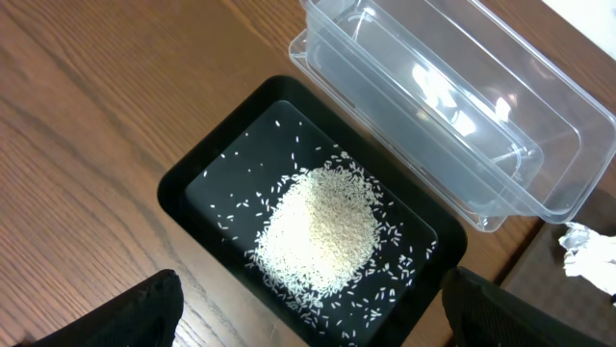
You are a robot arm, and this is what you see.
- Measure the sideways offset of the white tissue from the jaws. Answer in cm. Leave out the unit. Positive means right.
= 30.9
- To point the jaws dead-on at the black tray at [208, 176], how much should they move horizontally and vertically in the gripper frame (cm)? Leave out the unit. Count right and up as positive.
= -10.9, -7.8
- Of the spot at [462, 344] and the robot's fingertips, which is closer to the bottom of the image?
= the spot at [462, 344]
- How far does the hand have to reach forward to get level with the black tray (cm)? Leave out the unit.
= 22.9
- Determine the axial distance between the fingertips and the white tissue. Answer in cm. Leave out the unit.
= 20.3
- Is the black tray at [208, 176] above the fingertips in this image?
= yes
